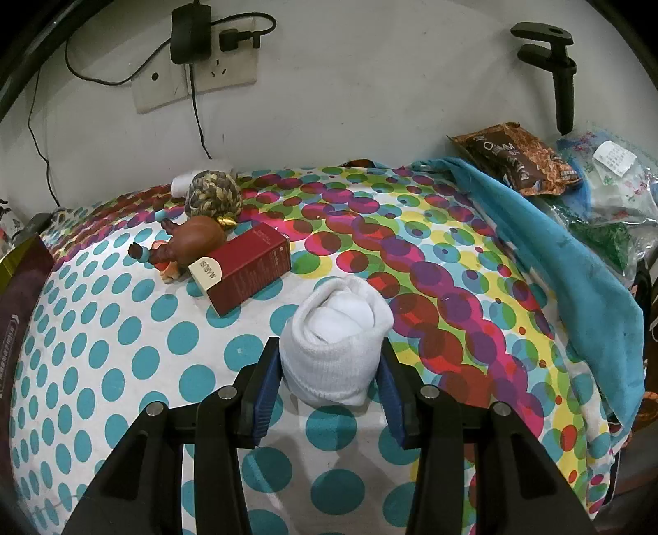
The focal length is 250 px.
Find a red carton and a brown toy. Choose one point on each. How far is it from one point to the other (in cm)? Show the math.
Red carton: at (254, 259), depth ≈ 14.3 cm
Brown toy: at (193, 238), depth ≈ 15.0 cm
Gap in the image plane ≈ 4.9 cm
Depth gap = 15.0 - 14.3 = 0.7 cm
Total distance = √(gap in the image plane² + depth gap²) = √(4.9² + 0.7²) = 4.9 cm
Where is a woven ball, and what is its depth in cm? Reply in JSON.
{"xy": [213, 196], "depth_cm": 17.1}
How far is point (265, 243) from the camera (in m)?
0.151
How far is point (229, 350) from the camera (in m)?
0.134
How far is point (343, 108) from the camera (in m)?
0.240
